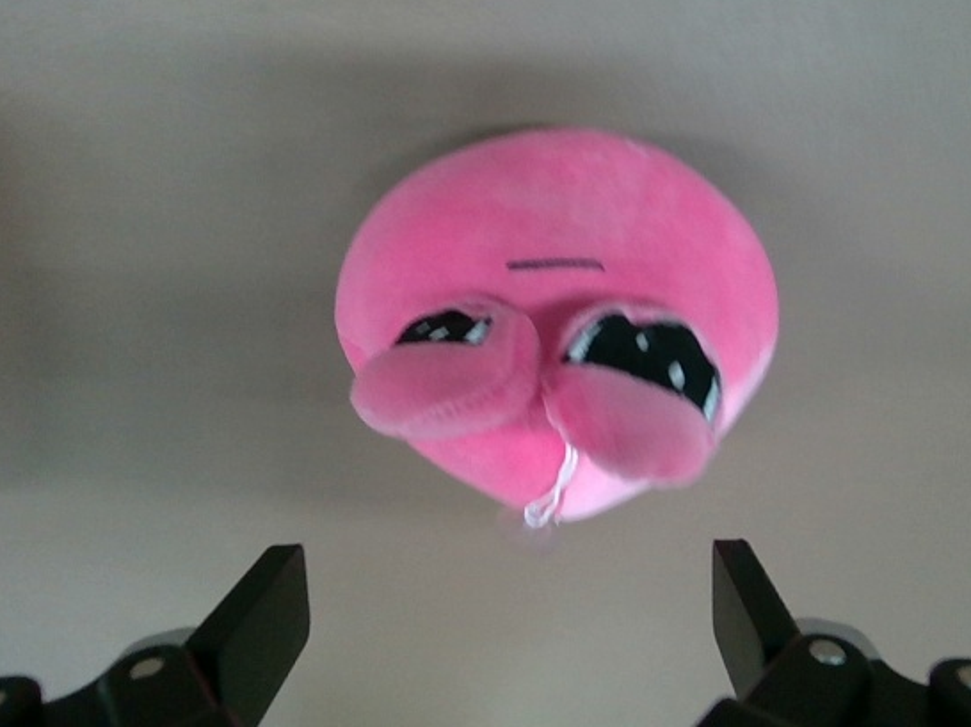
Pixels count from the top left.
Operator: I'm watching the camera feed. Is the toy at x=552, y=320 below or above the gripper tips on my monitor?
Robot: above
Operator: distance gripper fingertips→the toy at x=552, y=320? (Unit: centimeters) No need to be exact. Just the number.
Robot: 9
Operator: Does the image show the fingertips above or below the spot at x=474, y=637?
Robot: above
